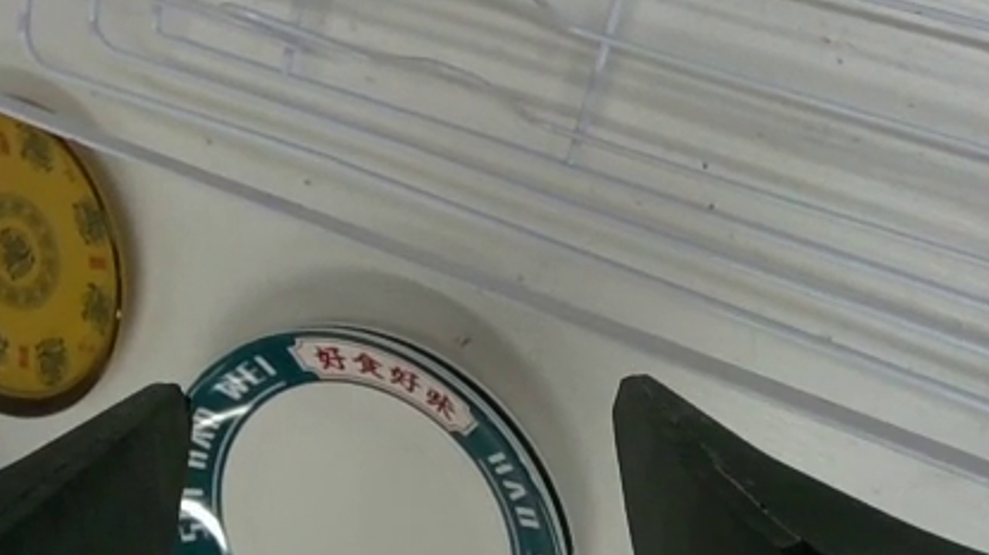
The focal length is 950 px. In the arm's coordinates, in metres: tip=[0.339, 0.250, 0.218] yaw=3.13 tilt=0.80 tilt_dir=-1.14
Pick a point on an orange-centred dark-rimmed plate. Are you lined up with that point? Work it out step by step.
Orange-centred dark-rimmed plate: pixel (3, 251)
Going straight down, the gripper lands at: (649, 243)
Error right in the picture ~ -0.300 m
Error up in the picture ~ -0.014 m
Picture right, in the arm's axes = (cos(yaw), sin(yaw)) = (cos(3.13), sin(3.13)) = (-1.000, 0.012)
Picture up, in the arm's axes = (-sin(yaw), cos(yaw)) = (-0.012, -1.000)
Move = error right * picture right + error up * picture up = -0.300 * (-1.000, 0.012) + (-0.014) * (-0.012, -1.000) = (0.300, 0.010) m
Target = tip + move = (0.339, 0.250) + (0.300, 0.010) = (0.639, 0.260) m
Distance to move = sqrt(0.300**2 + 0.010**2) = 0.300 m
Lined up (within 0.02 m)? 0.300 >= 0.02, so no
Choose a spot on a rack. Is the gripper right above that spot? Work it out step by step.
Rack: pixel (739, 20)
Going straight down, the gripper lands at: (649, 243)
Error right in the picture ~ 0.028 m
Error up in the picture ~ 0.072 m
Picture right, in the arm's axes = (cos(yaw), sin(yaw)) = (cos(3.13), sin(3.13)) = (-1.000, 0.012)
Picture up, in the arm's axes = (-sin(yaw), cos(yaw)) = (-0.012, -1.000)
Move = error right * picture right + error up * picture up = 0.028 * (-1.000, 0.012) + 0.072 * (-0.012, -1.000) = (-0.029, -0.072) m
Target = tip + move = (0.339, 0.250) + (-0.029, -0.072) = (0.310, 0.178) m
Distance to move = sqrt((-0.029)**2 + (-0.072)**2) = 0.078 m
Lined up (within 0.02 m)? 0.078 >= 0.02, so no
